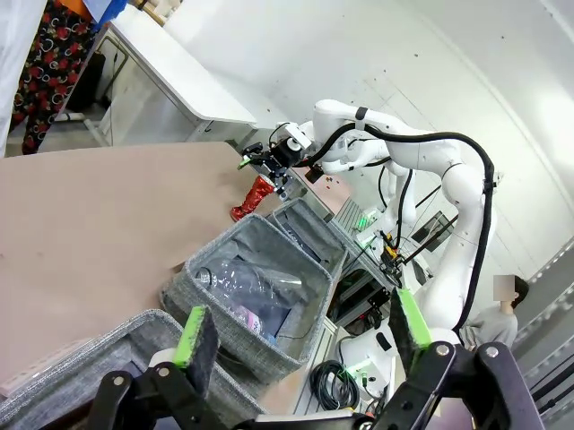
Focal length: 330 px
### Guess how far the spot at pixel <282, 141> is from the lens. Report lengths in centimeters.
82.7 centimetres.

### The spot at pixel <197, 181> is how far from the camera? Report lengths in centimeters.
77.3 centimetres.

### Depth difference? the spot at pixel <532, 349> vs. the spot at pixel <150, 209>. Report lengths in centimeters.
173.8 centimetres.

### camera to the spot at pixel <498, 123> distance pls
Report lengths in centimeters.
273.4 centimetres.

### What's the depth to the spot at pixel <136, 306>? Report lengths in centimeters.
41.0 centimetres.

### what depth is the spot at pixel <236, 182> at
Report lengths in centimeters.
93.0 centimetres.

